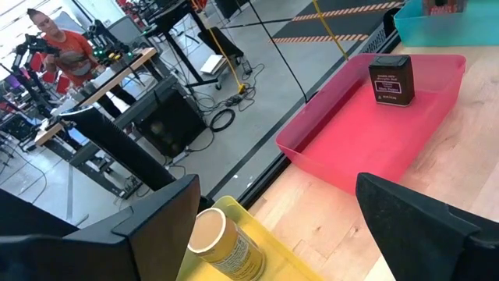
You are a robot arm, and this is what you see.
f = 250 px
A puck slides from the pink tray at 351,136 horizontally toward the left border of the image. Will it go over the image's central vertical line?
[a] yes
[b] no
a
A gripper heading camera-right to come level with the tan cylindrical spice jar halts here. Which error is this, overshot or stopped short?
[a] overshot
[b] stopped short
a
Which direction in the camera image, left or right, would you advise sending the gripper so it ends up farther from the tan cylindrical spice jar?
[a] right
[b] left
a
